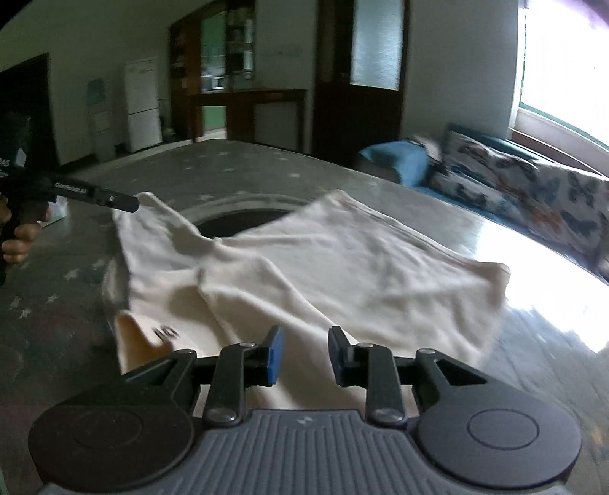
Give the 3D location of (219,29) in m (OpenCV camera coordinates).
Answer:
(-1.355, -3.648, 3.063)

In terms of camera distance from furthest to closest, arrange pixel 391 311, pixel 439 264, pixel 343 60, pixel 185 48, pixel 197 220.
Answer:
pixel 185 48 → pixel 343 60 → pixel 197 220 → pixel 439 264 → pixel 391 311

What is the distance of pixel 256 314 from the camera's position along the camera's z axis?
0.681ft

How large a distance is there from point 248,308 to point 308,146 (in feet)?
8.276

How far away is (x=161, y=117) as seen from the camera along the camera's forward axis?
3727 millimetres

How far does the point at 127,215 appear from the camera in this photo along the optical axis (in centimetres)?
35.9

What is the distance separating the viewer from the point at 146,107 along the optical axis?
3.112 m

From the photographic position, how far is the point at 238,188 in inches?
17.76

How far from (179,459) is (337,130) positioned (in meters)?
2.661

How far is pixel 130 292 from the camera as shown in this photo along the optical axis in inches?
8.75

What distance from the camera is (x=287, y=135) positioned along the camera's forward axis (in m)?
2.548

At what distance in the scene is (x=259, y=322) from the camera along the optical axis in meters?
0.202

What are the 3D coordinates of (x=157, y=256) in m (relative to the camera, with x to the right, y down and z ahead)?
(-0.170, -0.009, 0.289)

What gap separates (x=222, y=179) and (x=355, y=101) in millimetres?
2159

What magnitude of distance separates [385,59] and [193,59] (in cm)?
308.2

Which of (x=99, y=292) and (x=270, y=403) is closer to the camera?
(x=270, y=403)

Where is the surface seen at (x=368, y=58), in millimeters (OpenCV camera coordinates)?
(555, -1862, 2010)

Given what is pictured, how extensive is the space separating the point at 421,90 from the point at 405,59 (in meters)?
0.265

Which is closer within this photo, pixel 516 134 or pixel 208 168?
pixel 208 168

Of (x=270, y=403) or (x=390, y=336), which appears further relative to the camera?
(x=390, y=336)

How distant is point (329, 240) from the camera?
0.330m

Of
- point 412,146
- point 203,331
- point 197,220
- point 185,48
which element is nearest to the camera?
point 203,331

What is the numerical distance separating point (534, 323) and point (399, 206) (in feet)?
0.887
